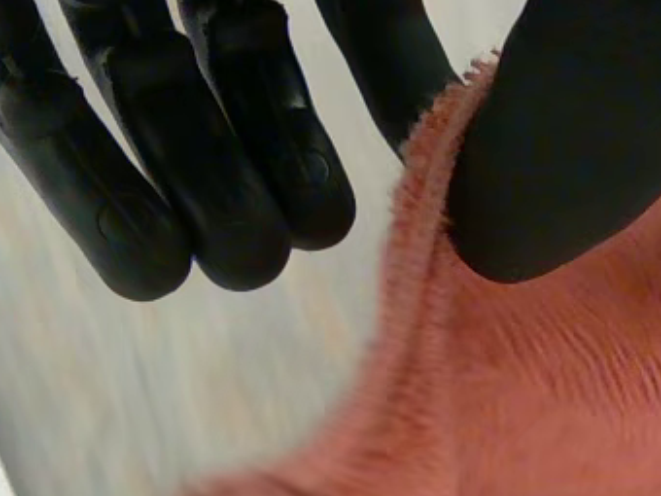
- Do you have the grey table in sight? Return a boolean.
- True
